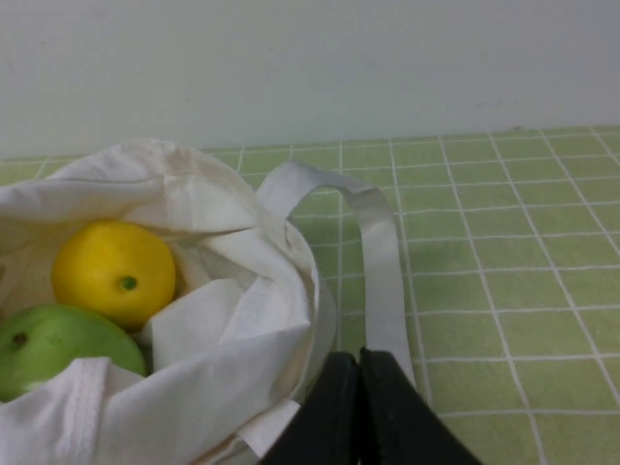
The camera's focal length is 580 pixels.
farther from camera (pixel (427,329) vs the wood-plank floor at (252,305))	Not in the image.
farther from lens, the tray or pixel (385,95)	Not in this picture.
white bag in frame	Yes.
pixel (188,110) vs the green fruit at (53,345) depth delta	31.9cm.
